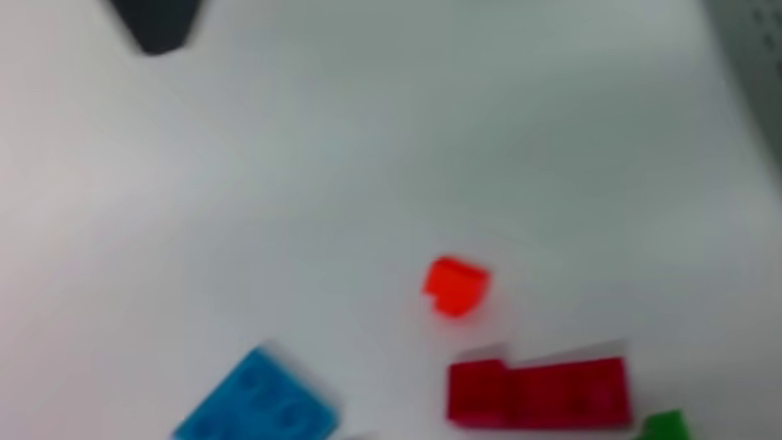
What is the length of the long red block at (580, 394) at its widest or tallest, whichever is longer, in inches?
It comes to about 1.9 inches.
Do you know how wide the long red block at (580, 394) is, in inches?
My estimate is 0.6 inches.
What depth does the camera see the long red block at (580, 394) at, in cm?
Roughly 23.5 centimetres.
